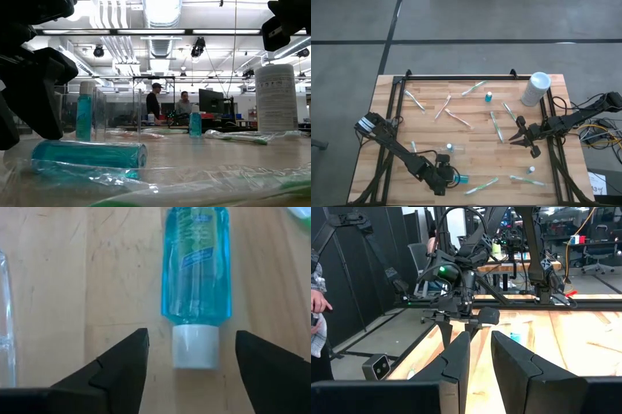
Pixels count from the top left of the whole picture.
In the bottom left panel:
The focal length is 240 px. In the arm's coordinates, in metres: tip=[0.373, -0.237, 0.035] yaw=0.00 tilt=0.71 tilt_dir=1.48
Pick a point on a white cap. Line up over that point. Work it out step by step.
White cap: pixel (195, 345)
Spot straight below the gripper: (190, 341)
Offset right in the image ≈ 0.002 m
Offset up in the image ≈ -0.002 m
Image right, in the arm's axes = (cos(yaw), sin(yaw)) = (cos(0.00), sin(0.00)) = (1.000, 0.000)
Image up, in the arm's axes = (-sin(yaw), cos(yaw)) = (0.000, 1.000)
Move = offset right × image right + offset up × image up = 0.002 × (1.000, 0.000) + (-0.002) × (0.000, 1.000) = (0.002, -0.002) m
New position = tip + move = (0.373, -0.237) + (0.002, -0.002) = (0.375, -0.239) m
Distance to move = √(0.002² + (-0.002)²) = 0.003 m
Lined up before moving (within 0.02 m)? 0.003 < 0.02, so yes
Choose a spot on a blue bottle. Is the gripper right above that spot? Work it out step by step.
Blue bottle: pixel (195, 265)
Spot straight below the gripper: (190, 341)
Offset right in the image ≈ 0.002 m
Offset up in the image ≈ 0.036 m
Image right, in the arm's axes = (cos(yaw), sin(yaw)) = (cos(0.00), sin(0.00)) = (1.000, 0.000)
Image up, in the arm's axes = (-sin(yaw), cos(yaw)) = (0.000, 1.000)
Move = offset right × image right + offset up × image up = 0.002 × (1.000, 0.000) + 0.036 × (0.000, 1.000) = (0.002, 0.036) m
New position = tip + move = (0.373, -0.237) + (0.002, 0.036) = (0.375, -0.201) m
Distance to move = √(0.002² + 0.036²) = 0.036 m
Lined up (within 0.02 m)? 0.036 ≥ 0.02, so no
